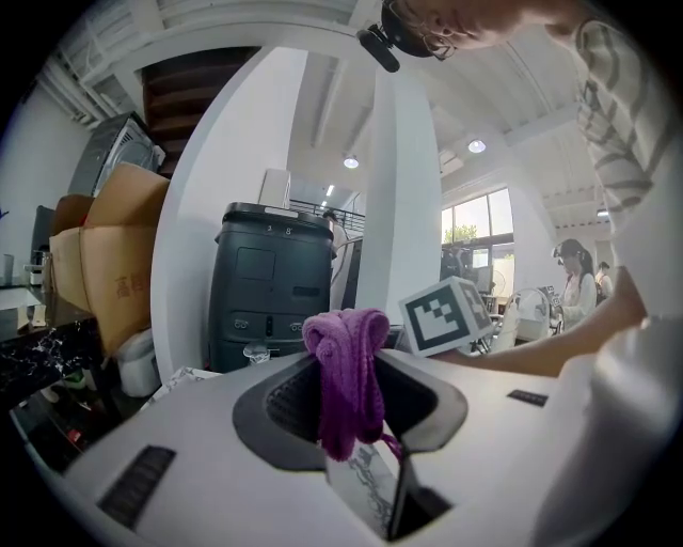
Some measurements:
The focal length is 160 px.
Q1. Is the gap between the camera and the cloth seen at (348, 370) smaller than 5 centimetres? Return a boolean.
A1. False

Q2. Is the gap between the camera and the surface at (270, 288) smaller than 30 centimetres? Return a boolean.
A2. False

Q3. Is the gap between the camera and the surface at (342, 279) smaller than 46 centimetres? Return a boolean.
A3. False

Q4. Is the gap between the camera and the surface at (392, 237) smaller than 80 centimetres? Return a boolean.
A4. True

